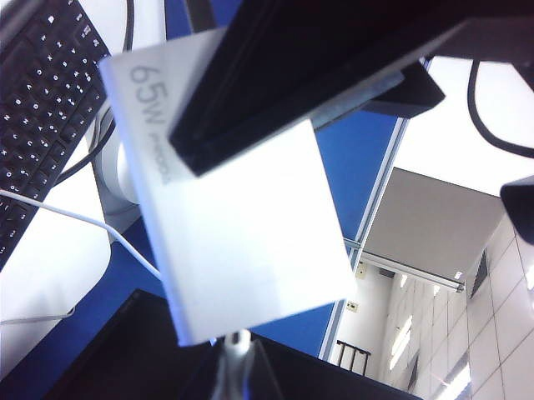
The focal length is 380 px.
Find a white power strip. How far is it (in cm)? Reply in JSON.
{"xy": [245, 237], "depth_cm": 8.7}
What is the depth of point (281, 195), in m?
0.088
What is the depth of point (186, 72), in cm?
8.5
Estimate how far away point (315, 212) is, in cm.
9.0
